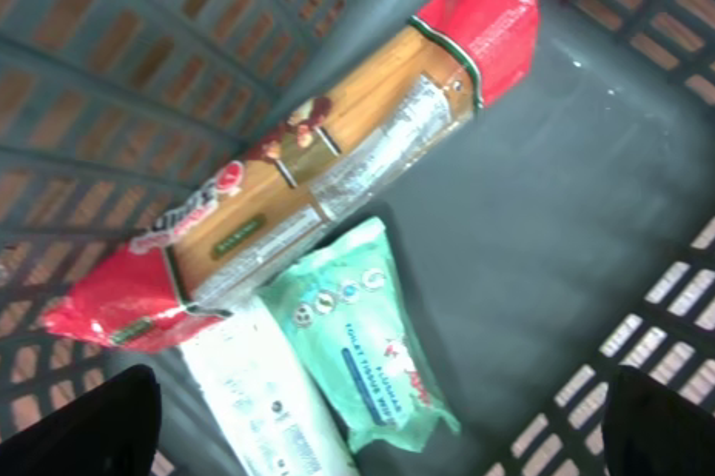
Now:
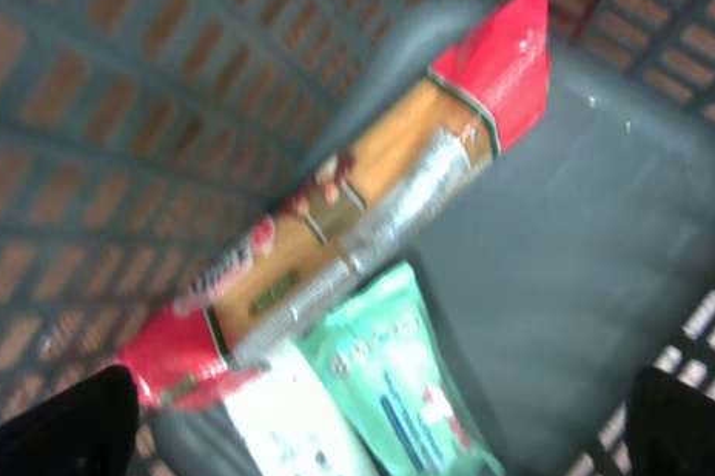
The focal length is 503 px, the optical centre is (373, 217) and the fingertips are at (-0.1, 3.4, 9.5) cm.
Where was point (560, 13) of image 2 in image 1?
out of view
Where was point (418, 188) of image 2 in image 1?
[395, 137]
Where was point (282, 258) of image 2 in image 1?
[249, 200]
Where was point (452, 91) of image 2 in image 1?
[437, 40]
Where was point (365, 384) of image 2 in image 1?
[328, 336]
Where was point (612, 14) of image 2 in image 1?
out of view
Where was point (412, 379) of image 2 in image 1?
[375, 333]
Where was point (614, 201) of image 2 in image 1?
[590, 168]
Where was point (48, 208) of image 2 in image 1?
out of view
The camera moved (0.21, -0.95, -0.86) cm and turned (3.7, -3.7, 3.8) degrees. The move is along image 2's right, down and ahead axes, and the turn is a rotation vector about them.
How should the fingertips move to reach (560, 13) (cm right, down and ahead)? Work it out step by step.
Match in image 1: out of view, so can't triangulate
Depth ≈ 26.8 cm
Right of the camera ≈ 10.1 cm
Down from the camera ≈ -11.0 cm
From the fingertips = (right, down, depth) - fingertips = (10.1, -11.0, 26.8) - (-0.1, 3.4, 9.5) = (10.2, -14.4, 17.3) cm
If I closed now, would that point be between the fingertips? no
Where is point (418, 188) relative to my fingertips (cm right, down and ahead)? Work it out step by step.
Match in image 1: (395, 137)
Lens distortion: small
Corrected for the turn = (395, 137) rotated by (-3.7, 3.7, -3.8) degrees = (423, 167)
Shift in y = 167 - 188 = -21 px
Pixels from centre = 167 - 217 = -50 px
Depth = (focal length × move down - pixels from centre × move ahead) / shift = (503 × (-0.95) - (-50) × (-0.86)) / (-21) = (-477.85 - 43) / (-21) = -520.85 / (-21) = 24.8 cm
Right of the camera = (x - centre x) × depth / focal length = (418 - 373) × 24.8 / 503 = 2.2 cm
Down from the camera = (y - centre y) × depth / focal length = (188 - 217) × 24.8 / 503 = -1.4 cm
From the fingertips = (right, down, depth) - fingertips = (2.2, -1.4, 24.8) - (-0.1, 3.4, 9.5) = (2.3, -4.8, 15.3) cm
If I closed now, would that point be between the fingertips? no
